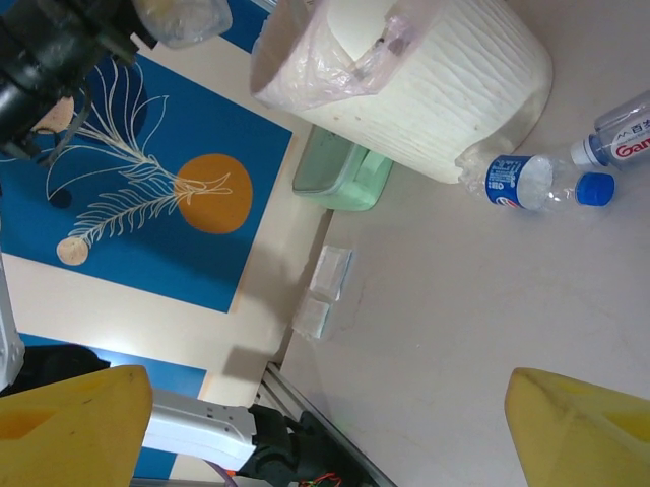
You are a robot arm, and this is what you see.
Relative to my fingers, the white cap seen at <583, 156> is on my right.
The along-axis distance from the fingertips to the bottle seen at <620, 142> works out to 273 mm.
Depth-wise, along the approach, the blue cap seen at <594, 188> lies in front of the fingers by 276 mm.
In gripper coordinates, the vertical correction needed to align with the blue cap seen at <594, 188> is 44 mm down.
